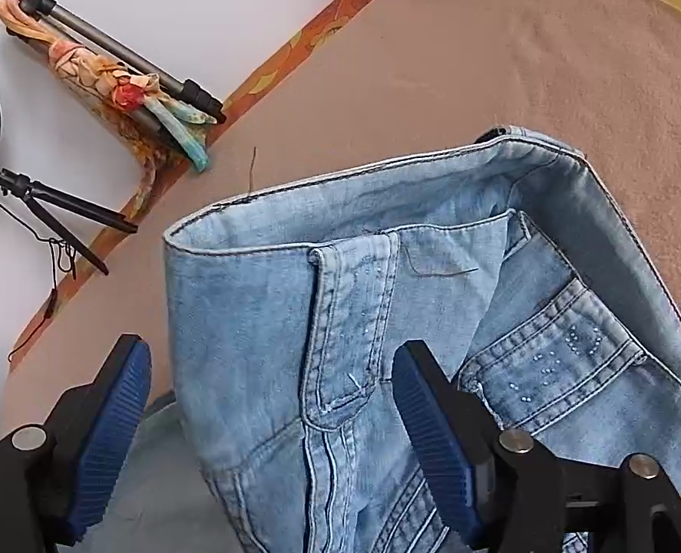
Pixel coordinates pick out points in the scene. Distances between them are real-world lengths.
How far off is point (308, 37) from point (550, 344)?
0.48 meters

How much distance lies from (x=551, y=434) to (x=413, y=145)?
9.36 inches

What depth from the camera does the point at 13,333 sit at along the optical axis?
0.83 metres

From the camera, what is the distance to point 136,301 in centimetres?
52.5

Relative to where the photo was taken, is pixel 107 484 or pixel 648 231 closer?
pixel 107 484

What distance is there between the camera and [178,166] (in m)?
0.61

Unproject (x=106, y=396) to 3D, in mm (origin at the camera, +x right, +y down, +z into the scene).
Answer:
(-45, 25, 82)

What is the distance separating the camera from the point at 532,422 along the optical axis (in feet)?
0.65

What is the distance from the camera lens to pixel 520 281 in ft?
0.71

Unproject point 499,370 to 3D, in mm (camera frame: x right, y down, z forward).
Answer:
(78, 46, 219)

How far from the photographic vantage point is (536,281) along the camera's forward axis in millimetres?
215

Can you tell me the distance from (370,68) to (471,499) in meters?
0.43

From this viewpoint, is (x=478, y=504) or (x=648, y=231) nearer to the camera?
(x=478, y=504)

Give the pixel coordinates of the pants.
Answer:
(445, 304)

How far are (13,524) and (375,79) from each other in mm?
433

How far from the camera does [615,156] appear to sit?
24.2cm

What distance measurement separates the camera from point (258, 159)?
480 mm

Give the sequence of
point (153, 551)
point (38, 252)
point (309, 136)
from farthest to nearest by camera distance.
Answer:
1. point (38, 252)
2. point (309, 136)
3. point (153, 551)
